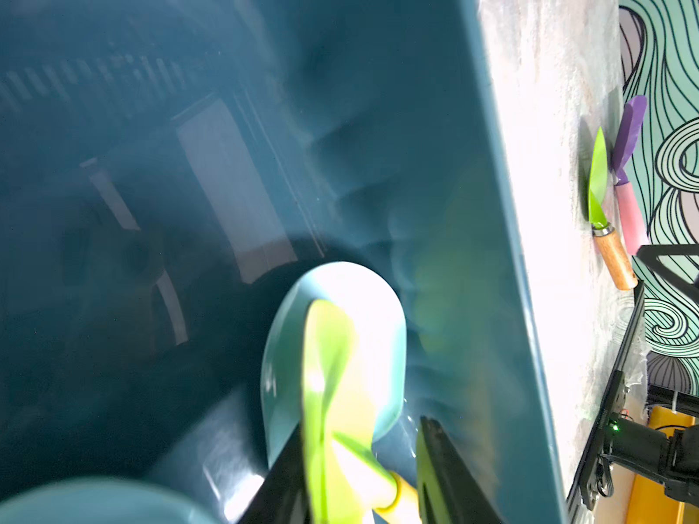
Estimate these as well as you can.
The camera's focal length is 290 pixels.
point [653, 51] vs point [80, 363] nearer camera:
point [80, 363]
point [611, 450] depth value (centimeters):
38.3
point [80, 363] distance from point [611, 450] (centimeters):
57.5
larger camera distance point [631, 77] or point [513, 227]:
point [631, 77]
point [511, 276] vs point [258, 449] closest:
point [511, 276]
